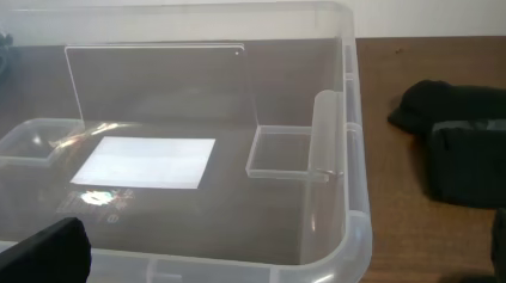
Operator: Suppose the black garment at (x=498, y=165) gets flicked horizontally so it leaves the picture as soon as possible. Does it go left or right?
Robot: Right
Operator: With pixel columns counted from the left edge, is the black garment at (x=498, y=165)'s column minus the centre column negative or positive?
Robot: Positive
